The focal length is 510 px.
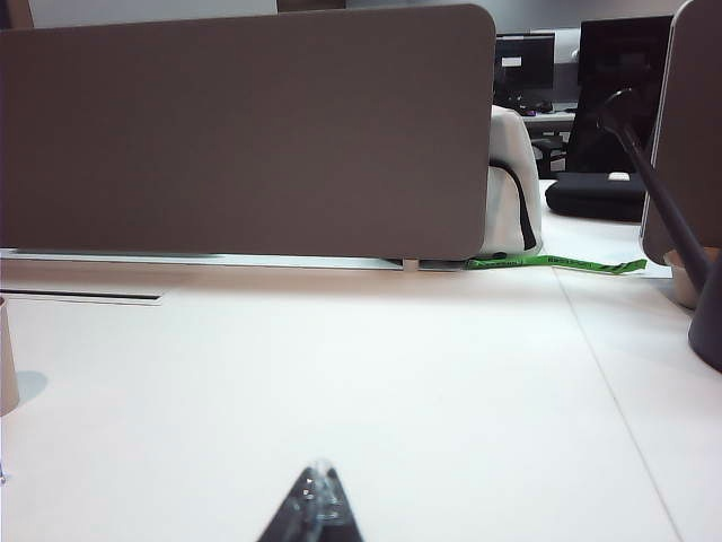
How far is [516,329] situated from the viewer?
0.560 metres

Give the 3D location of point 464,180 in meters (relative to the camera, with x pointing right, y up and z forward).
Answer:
(0.127, 0.117, 0.674)

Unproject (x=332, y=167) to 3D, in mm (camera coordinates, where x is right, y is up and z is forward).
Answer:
(-48, 138, 695)

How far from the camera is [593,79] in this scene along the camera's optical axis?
3086mm

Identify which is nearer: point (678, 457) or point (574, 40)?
point (678, 457)

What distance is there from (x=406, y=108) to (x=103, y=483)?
514mm

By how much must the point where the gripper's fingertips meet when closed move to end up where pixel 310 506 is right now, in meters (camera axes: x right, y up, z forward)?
(-0.028, -0.115, 0.236)

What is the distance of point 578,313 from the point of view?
0.593 meters

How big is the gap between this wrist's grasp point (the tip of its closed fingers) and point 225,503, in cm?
28.3

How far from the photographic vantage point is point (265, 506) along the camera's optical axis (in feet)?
1.100

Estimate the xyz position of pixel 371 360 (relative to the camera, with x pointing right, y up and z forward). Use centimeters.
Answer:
(0.4, -9.0, 50.6)

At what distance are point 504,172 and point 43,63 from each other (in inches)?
25.89

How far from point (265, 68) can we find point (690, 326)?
57.3 centimetres

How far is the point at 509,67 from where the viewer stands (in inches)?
153.51

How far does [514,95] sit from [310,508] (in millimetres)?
4081

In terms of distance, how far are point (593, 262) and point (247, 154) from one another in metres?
0.521

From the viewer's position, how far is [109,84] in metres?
0.701

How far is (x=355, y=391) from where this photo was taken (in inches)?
17.94

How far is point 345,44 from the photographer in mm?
634

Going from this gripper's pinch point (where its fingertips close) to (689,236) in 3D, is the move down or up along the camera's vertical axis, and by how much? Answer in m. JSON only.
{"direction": "up", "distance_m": 0.073}

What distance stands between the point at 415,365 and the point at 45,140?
63.6 cm

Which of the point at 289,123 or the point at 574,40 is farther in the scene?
the point at 574,40

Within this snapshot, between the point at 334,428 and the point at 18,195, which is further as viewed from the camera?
the point at 18,195

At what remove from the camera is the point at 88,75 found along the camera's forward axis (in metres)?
0.701

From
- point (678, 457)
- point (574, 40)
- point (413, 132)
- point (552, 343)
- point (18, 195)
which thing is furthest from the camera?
point (574, 40)

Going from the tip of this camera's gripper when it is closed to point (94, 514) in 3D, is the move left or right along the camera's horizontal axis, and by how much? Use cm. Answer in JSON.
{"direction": "left", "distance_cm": 16.8}

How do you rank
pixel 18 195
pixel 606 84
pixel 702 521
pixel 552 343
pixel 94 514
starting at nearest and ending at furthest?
1. pixel 702 521
2. pixel 94 514
3. pixel 552 343
4. pixel 18 195
5. pixel 606 84
